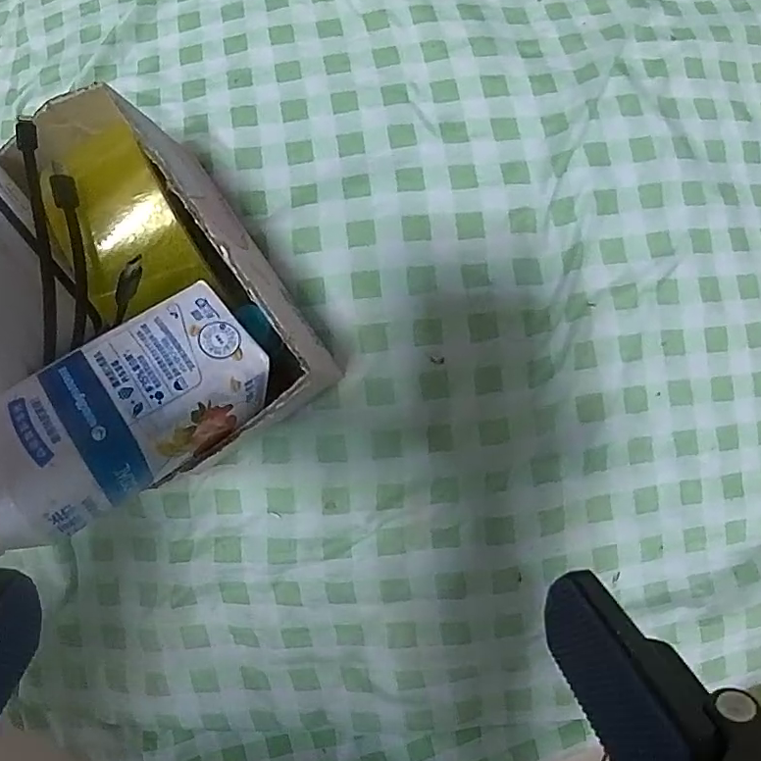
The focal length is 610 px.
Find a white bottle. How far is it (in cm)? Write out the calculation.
Position in the image: (164, 387)
Endpoints: (52, 365), (128, 497)
Span in the image = sqrt((128 - 52)^2 + (497 - 365)^2) = 152 px
True span ≈ 4.9 cm
Depth = focal length * true span / span in the image = 610 * 4.9 / 152 = 19.7 cm
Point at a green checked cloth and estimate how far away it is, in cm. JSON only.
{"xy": [490, 64], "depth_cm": 26.9}
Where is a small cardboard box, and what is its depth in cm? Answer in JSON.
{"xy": [76, 117], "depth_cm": 20.3}
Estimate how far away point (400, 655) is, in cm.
28.0
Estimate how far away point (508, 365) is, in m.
0.27
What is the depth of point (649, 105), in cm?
25.1
